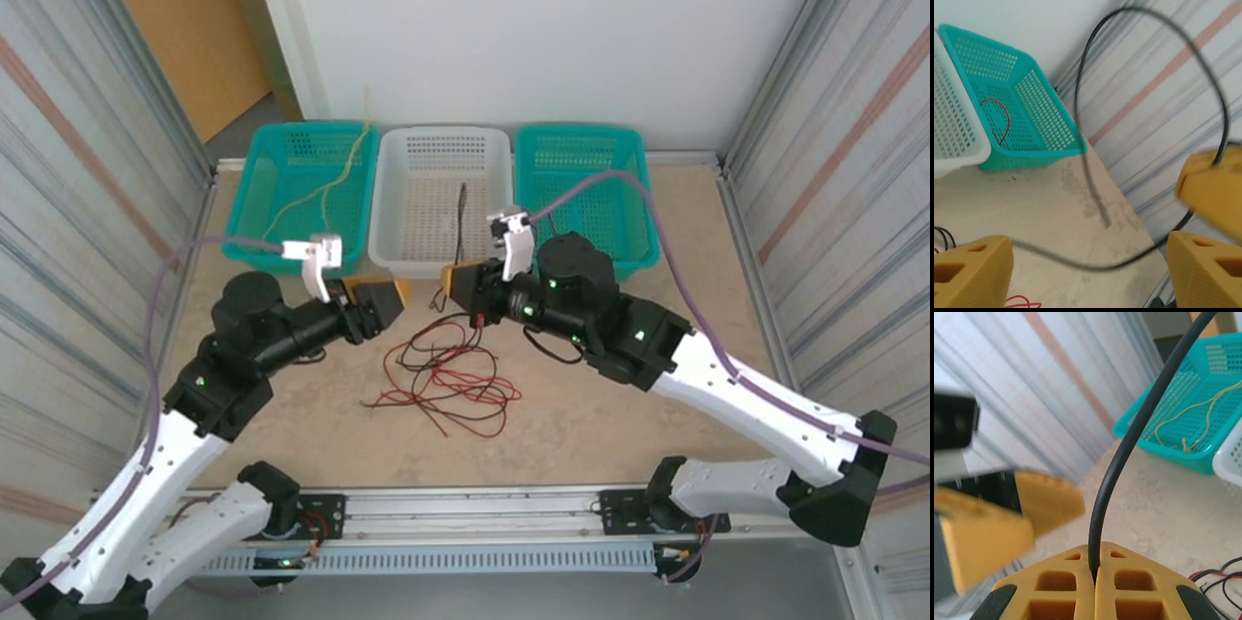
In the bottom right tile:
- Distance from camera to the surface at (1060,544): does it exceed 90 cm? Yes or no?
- no
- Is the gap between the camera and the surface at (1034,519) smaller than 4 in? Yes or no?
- no
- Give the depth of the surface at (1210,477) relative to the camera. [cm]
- 49.3 cm
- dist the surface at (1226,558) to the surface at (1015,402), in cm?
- 56.4 cm
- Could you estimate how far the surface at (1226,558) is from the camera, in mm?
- 388 mm
